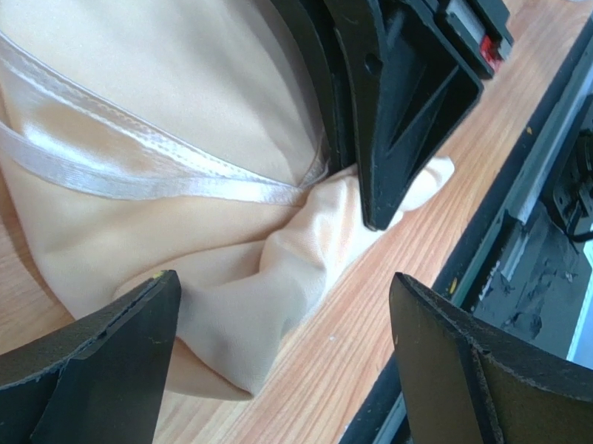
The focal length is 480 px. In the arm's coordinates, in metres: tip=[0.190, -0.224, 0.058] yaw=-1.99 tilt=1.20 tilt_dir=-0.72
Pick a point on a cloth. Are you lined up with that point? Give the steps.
Cloth: at (146, 97)
Going straight down, the gripper lands at: (224, 294)
Error right in the picture ≈ -0.030 m
Error up in the picture ≈ 0.077 m
Picture right, in the arm's axes = (cos(yaw), sin(yaw)) = (cos(-1.99), sin(-1.99)) = (-0.407, -0.913)
Picture up, in the arm's axes = (-sin(yaw), cos(yaw)) = (0.913, -0.407)
Move = error right * picture right + error up * picture up = -0.030 * (-0.407, -0.913) + 0.077 * (0.913, -0.407) = (0.083, -0.004) m
New position = tip + move = (0.190, -0.224) + (0.083, -0.004) = (0.273, -0.228) m
Distance to move = sqrt(0.083^2 + (-0.004)^2) = 0.083 m
Lined up (within 0.02 m)? 0.083 >= 0.02, so no
